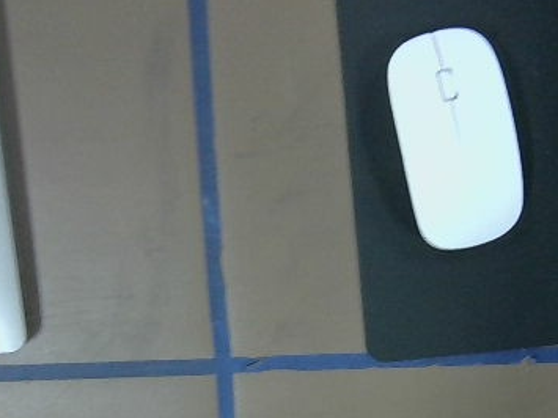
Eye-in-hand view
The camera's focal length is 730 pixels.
Input: Could you tell me whether the mouse at (455,123) would fit into a gap 10 cm wide? Answer yes or no.
Output: Yes.
Input: From where this photo was taken, how far away is the mouse at (455,123) (cm)? No need to be exact.
Output: 36 cm.
Input: What would the mouse at (455,123) measure tip to tip (cm)? No need to be exact.
Output: 11 cm.
